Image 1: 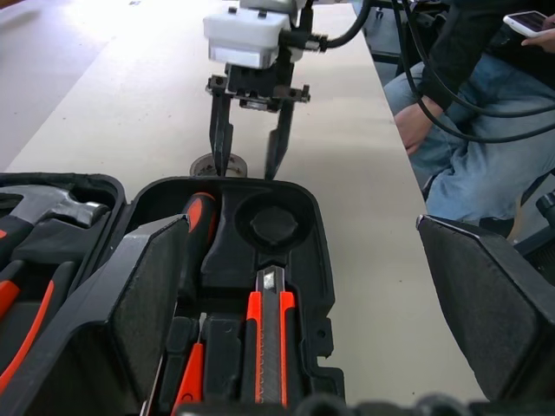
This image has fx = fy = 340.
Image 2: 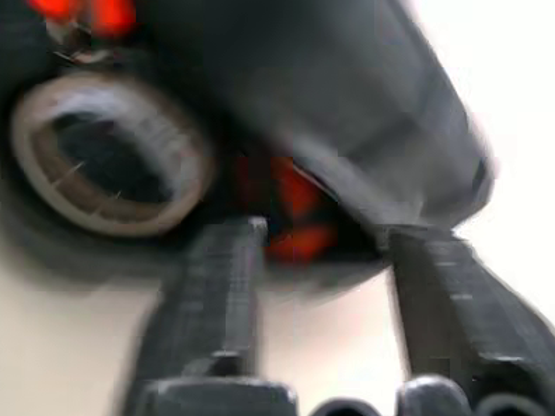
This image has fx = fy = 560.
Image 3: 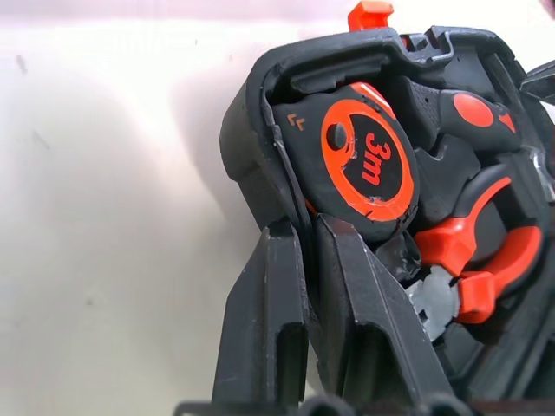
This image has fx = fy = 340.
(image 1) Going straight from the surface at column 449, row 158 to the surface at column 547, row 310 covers 42.6 inches.
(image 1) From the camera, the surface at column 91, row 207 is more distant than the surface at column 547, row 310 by 7.9 inches.
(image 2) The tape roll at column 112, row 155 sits 5.5 inches from the camera.
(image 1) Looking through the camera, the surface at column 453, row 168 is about 39.6 inches away.
